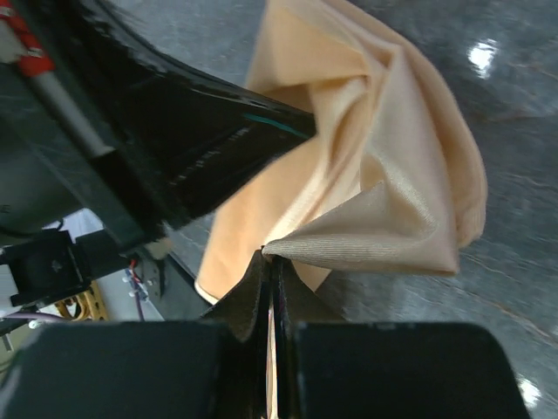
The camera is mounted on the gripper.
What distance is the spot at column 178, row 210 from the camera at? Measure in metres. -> around 0.143 metres
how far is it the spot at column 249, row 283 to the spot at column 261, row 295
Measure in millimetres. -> around 11 millimetres
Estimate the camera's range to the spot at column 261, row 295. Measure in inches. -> around 3.7 inches
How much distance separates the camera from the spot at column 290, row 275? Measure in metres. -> around 0.111 metres
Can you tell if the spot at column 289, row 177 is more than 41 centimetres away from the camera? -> no
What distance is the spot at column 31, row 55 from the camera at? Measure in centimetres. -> around 9.1 centimetres
